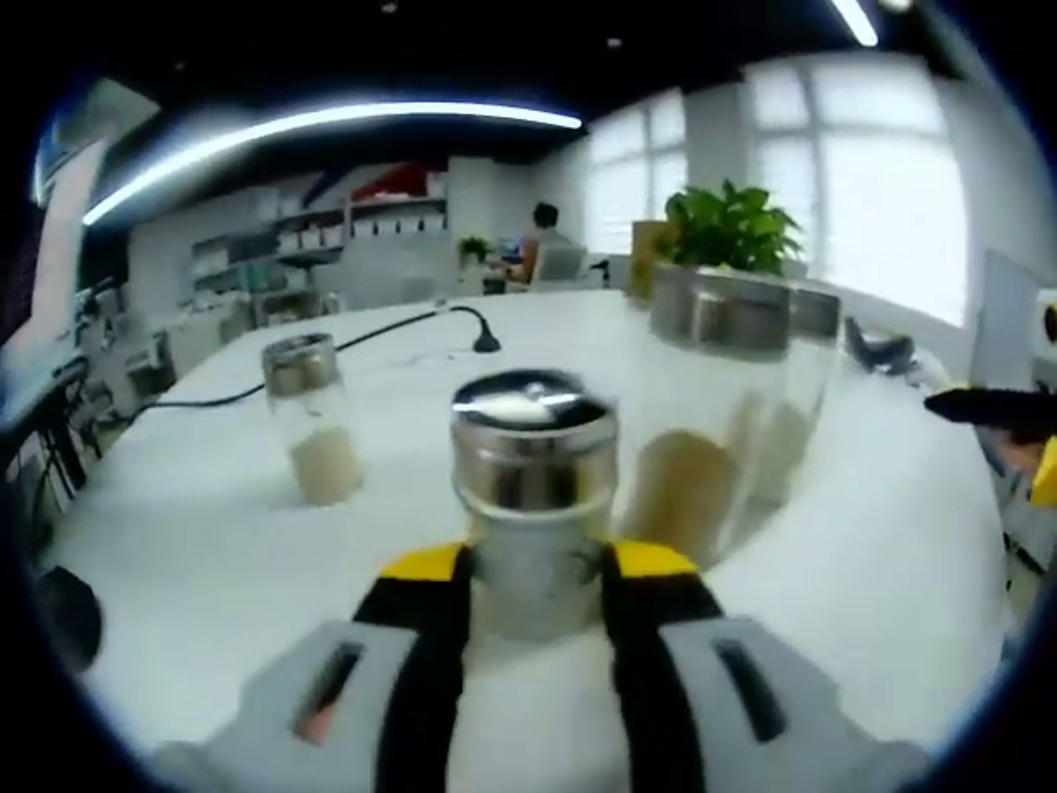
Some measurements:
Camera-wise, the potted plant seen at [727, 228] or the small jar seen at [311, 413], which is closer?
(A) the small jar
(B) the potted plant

A

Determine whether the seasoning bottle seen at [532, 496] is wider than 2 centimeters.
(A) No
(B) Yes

B

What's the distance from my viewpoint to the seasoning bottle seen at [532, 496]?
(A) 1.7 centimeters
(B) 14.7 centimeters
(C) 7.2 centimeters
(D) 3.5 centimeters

C

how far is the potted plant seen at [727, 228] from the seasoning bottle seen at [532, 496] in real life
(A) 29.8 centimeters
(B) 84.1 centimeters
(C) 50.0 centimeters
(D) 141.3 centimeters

B

